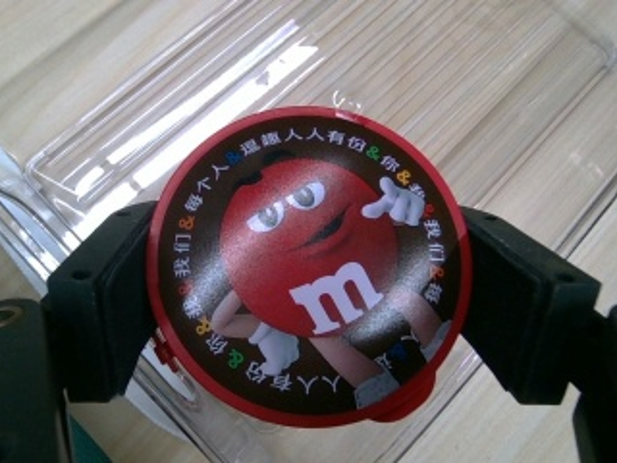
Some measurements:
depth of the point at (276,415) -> 0.074 m, roughly.
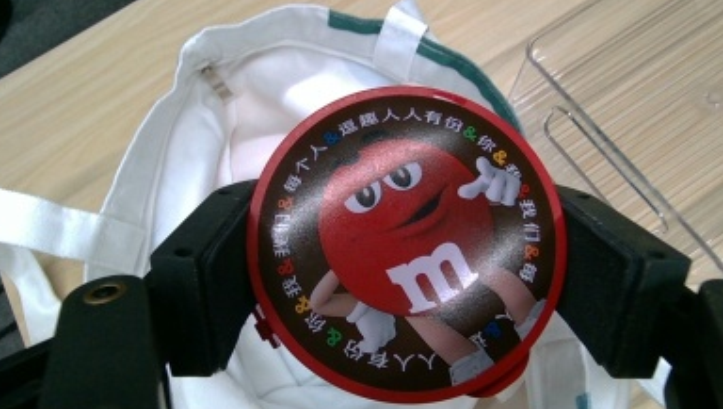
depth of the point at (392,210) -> 0.083 m, roughly.
